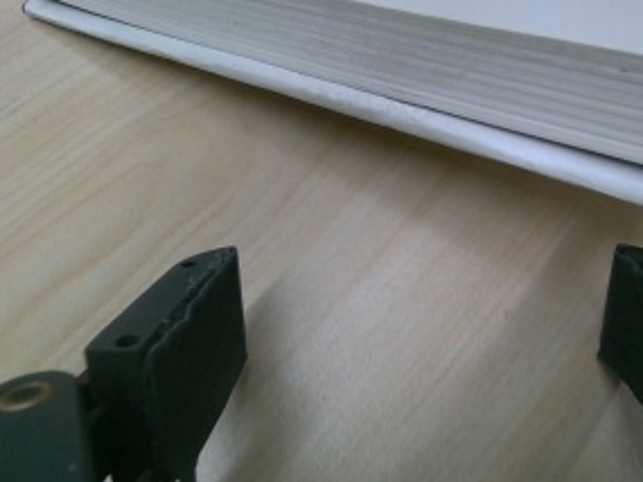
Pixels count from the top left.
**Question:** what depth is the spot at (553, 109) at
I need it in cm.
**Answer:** roughly 8.4 cm

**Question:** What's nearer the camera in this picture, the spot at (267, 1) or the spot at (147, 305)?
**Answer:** the spot at (147, 305)

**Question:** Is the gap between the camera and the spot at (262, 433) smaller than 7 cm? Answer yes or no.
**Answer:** no

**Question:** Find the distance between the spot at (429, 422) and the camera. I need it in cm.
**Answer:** roughly 10.0 cm

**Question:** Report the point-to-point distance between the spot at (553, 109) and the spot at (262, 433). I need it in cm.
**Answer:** roughly 8.6 cm

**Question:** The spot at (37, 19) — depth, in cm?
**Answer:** roughly 16.6 cm

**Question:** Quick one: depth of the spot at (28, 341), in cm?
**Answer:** roughly 12.1 cm

